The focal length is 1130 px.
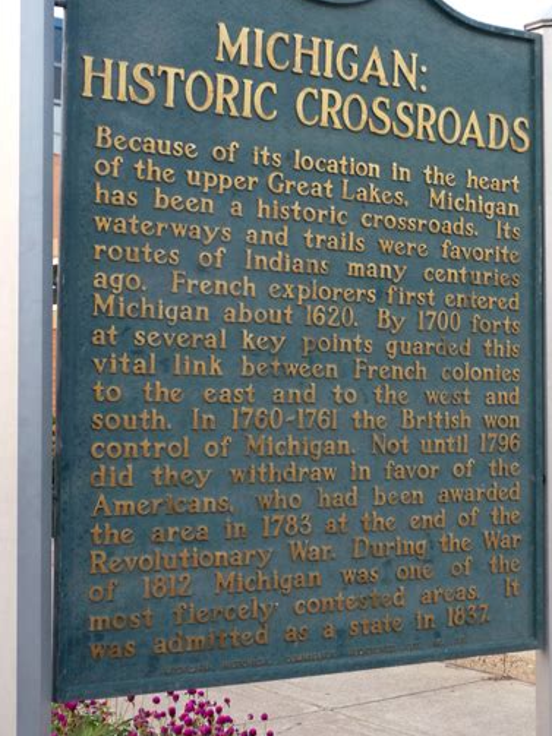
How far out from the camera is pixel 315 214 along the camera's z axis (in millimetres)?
3542

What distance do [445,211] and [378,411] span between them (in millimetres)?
738

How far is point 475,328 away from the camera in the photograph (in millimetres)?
3821

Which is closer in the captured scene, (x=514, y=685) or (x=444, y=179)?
(x=444, y=179)

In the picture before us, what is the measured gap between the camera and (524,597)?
3.90 m

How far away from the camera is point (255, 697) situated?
6675mm

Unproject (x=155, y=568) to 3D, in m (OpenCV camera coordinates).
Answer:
(-0.34, 0.57, 3.25)

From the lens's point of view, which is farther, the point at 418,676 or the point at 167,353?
the point at 418,676

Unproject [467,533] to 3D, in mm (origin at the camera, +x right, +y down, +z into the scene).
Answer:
(638, 550, 3785)

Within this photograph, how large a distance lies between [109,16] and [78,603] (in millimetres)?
1676

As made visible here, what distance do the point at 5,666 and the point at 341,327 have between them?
1410 millimetres

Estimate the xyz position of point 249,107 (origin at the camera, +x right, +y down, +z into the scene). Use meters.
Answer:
(-0.08, -0.80, 3.45)

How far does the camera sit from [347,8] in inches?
143

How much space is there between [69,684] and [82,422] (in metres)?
0.72

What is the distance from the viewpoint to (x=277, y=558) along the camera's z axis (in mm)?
3441

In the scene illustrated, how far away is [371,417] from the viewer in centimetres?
359

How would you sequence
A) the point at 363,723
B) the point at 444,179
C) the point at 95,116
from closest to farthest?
the point at 95,116 < the point at 444,179 < the point at 363,723

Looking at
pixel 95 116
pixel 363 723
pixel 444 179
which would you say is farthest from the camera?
pixel 363 723

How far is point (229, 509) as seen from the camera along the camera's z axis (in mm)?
3370

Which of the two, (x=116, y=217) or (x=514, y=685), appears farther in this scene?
(x=514, y=685)

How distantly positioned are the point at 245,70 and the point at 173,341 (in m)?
0.88

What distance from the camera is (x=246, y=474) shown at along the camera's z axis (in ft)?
11.1

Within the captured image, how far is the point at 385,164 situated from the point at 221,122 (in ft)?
1.97
